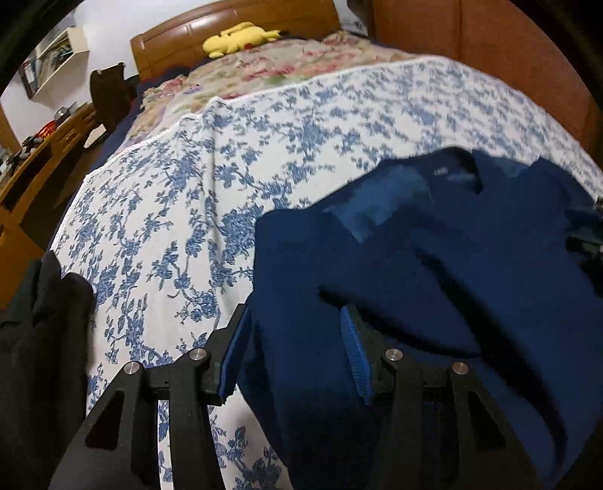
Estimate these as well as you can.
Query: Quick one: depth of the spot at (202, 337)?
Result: 15.8 cm
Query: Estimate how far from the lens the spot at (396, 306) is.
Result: 11.7 cm
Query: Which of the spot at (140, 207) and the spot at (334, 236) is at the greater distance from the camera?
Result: The spot at (140, 207)
